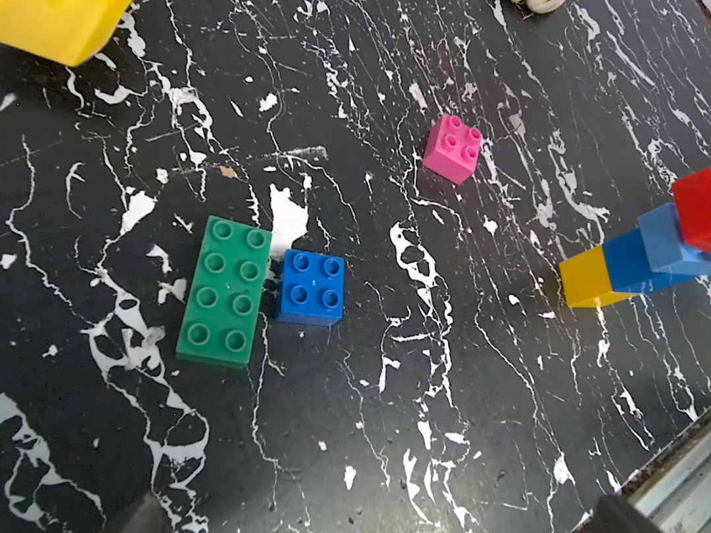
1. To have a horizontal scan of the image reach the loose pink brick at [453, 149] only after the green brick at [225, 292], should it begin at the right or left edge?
left
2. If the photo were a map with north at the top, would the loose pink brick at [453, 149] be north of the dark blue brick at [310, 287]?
yes
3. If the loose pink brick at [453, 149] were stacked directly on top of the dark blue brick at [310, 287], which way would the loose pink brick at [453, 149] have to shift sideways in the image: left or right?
left
